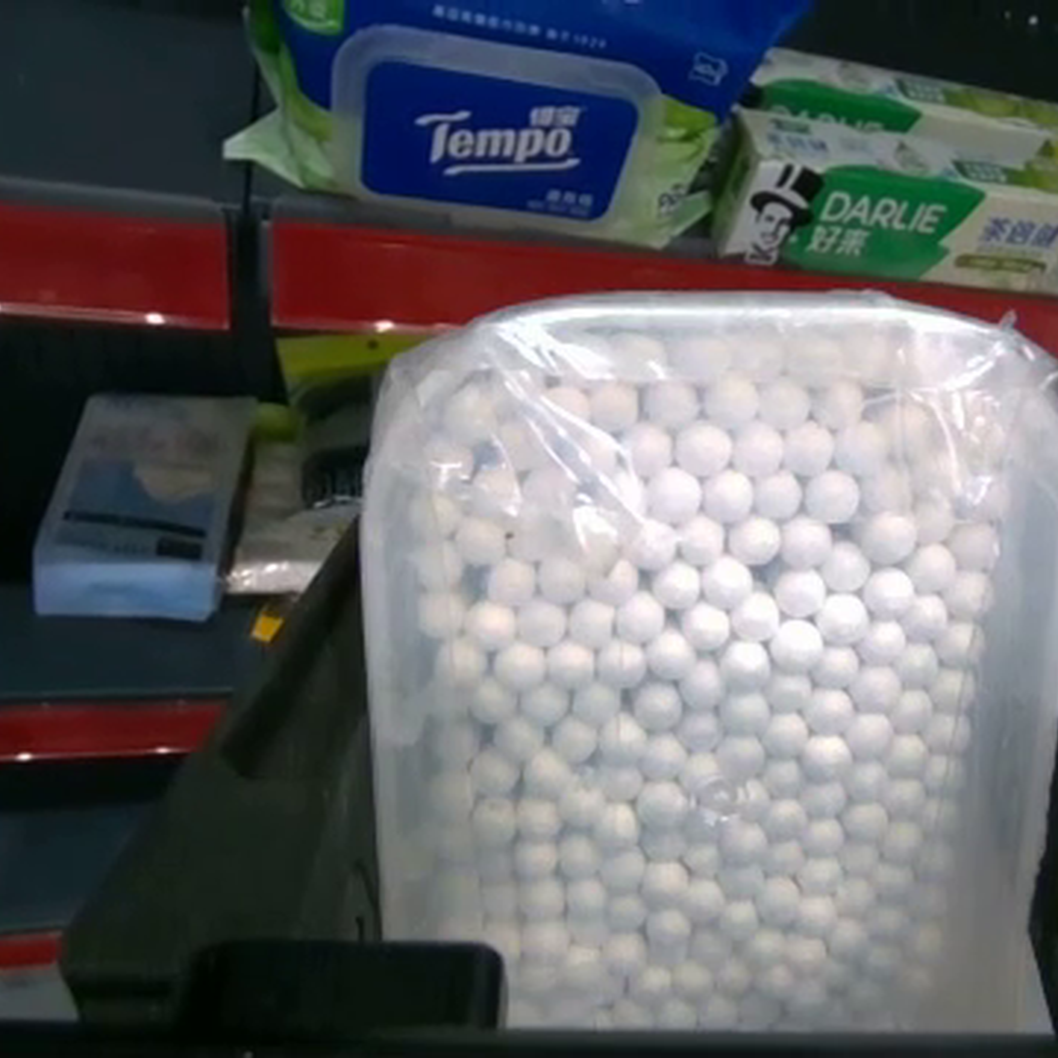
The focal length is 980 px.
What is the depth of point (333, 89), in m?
0.335
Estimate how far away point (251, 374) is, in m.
0.815
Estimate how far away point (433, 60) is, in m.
0.326
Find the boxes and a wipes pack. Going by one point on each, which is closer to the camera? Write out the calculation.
Boxes: at (938, 204), depth: about 42.1 cm
Wipes pack: at (498, 119), depth: about 34.4 cm
Depths: 34.4 < 42.1
Answer: wipes pack
